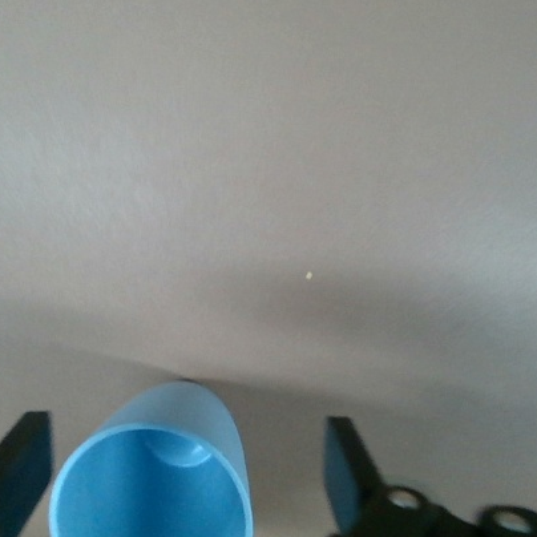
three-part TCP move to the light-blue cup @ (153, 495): left: 2 cm, down: 7 cm and forward: 10 cm
